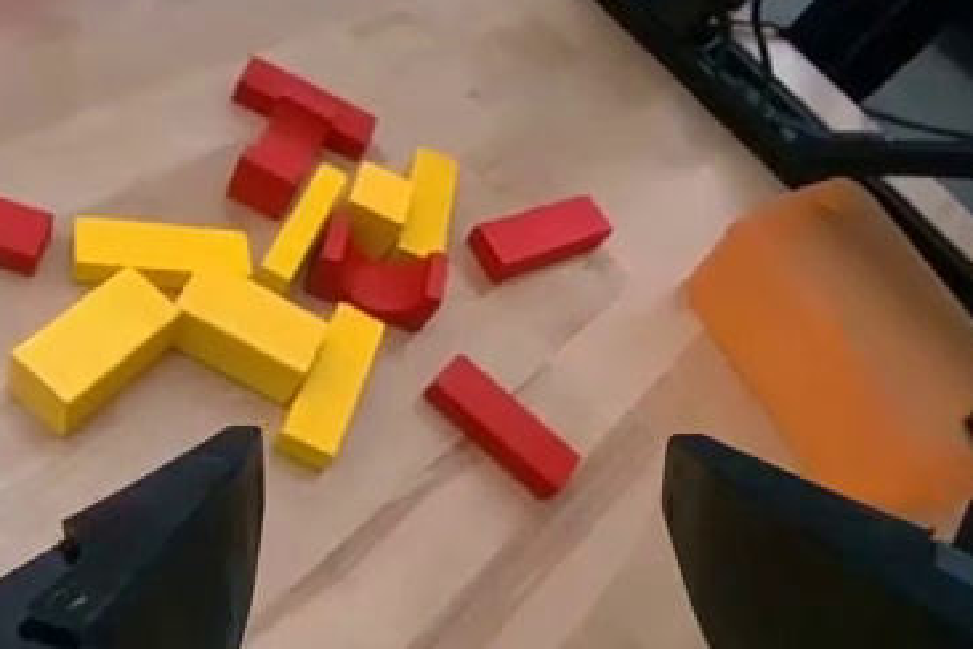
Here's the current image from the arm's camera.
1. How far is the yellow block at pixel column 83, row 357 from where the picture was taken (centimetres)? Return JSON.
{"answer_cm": 32.0}
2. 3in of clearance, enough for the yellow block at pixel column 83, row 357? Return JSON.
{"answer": true}
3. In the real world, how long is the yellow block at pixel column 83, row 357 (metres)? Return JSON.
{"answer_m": 0.066}
